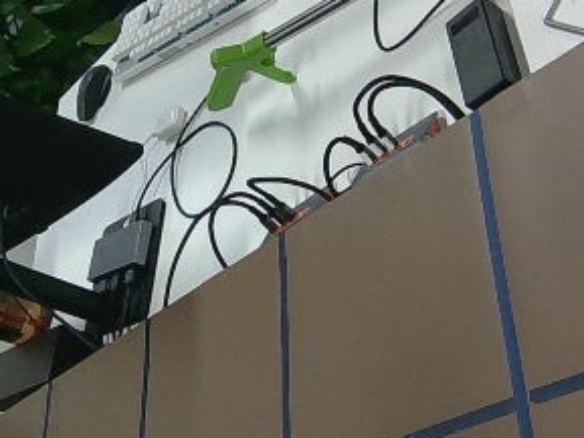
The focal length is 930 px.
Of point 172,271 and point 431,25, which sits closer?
point 431,25

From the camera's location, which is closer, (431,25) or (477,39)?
(477,39)

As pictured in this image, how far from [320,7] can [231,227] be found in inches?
11.09

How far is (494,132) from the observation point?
2.330 feet

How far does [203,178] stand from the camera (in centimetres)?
120.0

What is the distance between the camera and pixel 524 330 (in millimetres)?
636

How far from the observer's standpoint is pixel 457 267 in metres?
0.700

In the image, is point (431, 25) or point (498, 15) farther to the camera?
point (431, 25)

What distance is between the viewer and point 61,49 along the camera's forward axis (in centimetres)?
278.9

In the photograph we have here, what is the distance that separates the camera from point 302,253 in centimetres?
85.7

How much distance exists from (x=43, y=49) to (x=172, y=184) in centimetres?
168.2

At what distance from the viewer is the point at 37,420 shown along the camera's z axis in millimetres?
1195

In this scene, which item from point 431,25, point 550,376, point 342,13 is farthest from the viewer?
point 342,13

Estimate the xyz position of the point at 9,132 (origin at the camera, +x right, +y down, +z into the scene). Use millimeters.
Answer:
(-309, -95, 1001)

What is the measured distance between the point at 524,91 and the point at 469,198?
8.9 centimetres

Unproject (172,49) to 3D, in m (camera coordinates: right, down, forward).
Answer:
(-0.178, -0.253, 1.375)

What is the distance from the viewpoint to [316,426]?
77.1 centimetres

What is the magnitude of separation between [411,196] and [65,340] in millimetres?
643

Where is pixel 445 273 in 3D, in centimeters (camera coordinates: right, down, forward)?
(11.4, 4.0, 70.8)

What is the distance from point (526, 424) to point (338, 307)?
0.716 feet

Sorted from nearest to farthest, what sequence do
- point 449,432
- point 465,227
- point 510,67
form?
point 449,432 → point 465,227 → point 510,67

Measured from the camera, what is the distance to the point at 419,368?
700mm

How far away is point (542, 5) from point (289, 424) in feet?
1.381
